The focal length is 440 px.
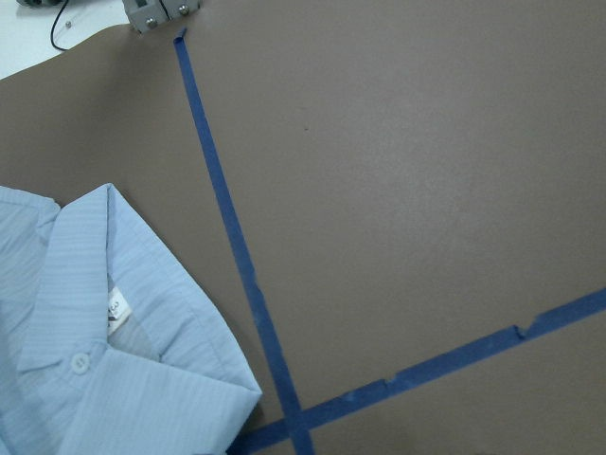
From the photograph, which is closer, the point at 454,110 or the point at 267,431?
the point at 267,431

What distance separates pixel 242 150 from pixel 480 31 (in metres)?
0.204

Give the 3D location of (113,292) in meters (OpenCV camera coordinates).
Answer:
(-0.127, 0.044, 0.290)

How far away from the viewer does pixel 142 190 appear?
1.080ft

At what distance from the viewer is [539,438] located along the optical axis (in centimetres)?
19.8

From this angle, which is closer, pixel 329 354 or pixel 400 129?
pixel 329 354

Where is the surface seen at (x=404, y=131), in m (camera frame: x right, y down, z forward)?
(0.070, -0.066, 0.306)

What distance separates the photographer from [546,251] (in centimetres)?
24.4

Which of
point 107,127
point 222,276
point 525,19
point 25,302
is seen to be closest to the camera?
point 222,276

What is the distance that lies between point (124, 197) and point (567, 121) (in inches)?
12.32

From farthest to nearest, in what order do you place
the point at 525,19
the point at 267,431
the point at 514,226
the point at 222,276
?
the point at 525,19 > the point at 222,276 > the point at 514,226 > the point at 267,431

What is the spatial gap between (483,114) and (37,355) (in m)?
0.334

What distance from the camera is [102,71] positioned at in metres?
0.409

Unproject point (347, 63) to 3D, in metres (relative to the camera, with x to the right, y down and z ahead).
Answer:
(0.035, -0.130, 0.350)

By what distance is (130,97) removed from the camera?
38.3 centimetres

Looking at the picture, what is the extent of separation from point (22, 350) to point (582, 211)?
1.169 ft

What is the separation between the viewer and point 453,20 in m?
0.349

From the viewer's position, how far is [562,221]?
25.2 centimetres

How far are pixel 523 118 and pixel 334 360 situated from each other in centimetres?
20.2

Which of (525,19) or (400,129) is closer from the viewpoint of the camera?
(400,129)

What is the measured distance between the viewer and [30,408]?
0.262 metres

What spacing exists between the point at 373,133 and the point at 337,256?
9.8 centimetres

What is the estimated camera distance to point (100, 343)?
0.272m
